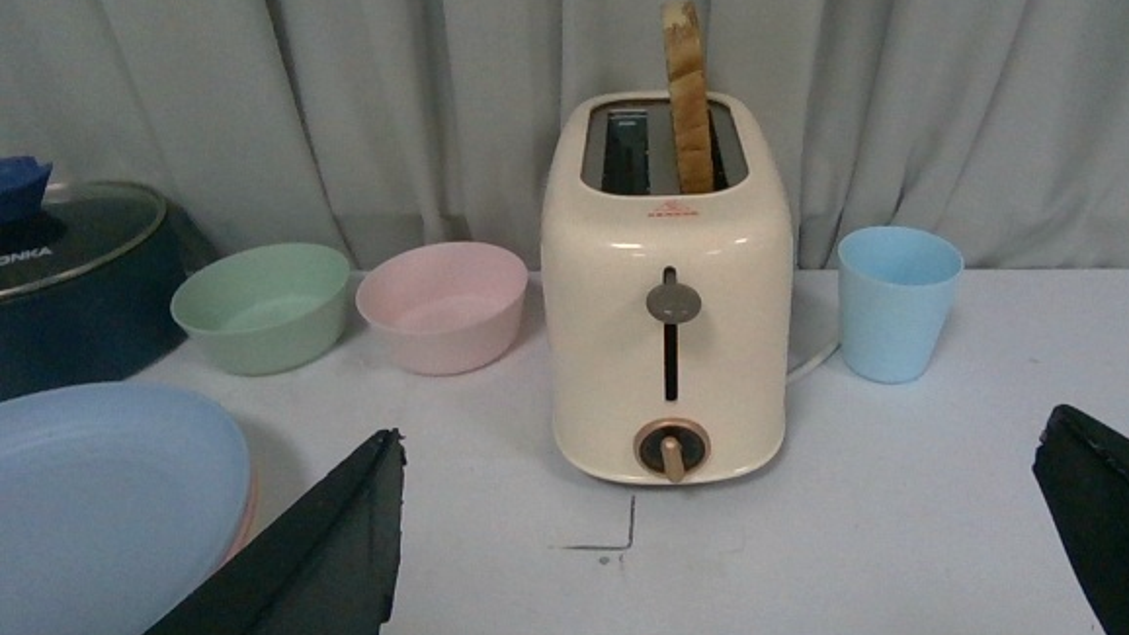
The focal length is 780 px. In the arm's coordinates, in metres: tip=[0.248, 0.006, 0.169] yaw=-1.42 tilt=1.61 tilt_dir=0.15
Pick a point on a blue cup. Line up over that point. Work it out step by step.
Blue cup: pixel (901, 319)
Where the gripper would land: below the picture
Gap right in the picture: about 0.152 m
Gap up in the picture: about 0.326 m
Picture right, in the arm's axes = (cos(yaw), sin(yaw)) = (cos(-1.42), sin(-1.42)) = (0.150, -0.989)
Picture up, in the arm's axes = (-sin(yaw), cos(yaw)) = (0.989, 0.150)
Move = gap right * picture right + gap up * picture up = 0.152 * (0.150, -0.989) + 0.326 * (0.989, 0.150) = (0.345, -0.101) m
Target = tip + move = (0.248, 0.006) + (0.345, -0.101) = (0.593, -0.095) m
Distance to move = sqrt(0.345^2 + (-0.101)^2) = 0.359 m
Lined up already (within 0.02 m)? 0.359 >= 0.02, so no
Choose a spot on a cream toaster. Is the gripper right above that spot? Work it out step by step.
Cream toaster: pixel (667, 284)
Where the gripper would land: below the picture
Gap right in the picture: about 0.006 m
Gap up in the picture: about 0.232 m
Picture right, in the arm's axes = (cos(yaw), sin(yaw)) = (cos(-1.42), sin(-1.42)) = (0.150, -0.989)
Picture up, in the arm's axes = (-sin(yaw), cos(yaw)) = (0.989, 0.150)
Move = gap right * picture right + gap up * picture up = 0.006 * (0.150, -0.989) + 0.232 * (0.989, 0.150) = (0.230, 0.029) m
Target = tip + move = (0.248, 0.006) + (0.230, 0.029) = (0.478, 0.035) m
Distance to move = sqrt(0.230^2 + 0.029^2) = 0.232 m
Lined up (within 0.02 m)? 0.232 >= 0.02, so no
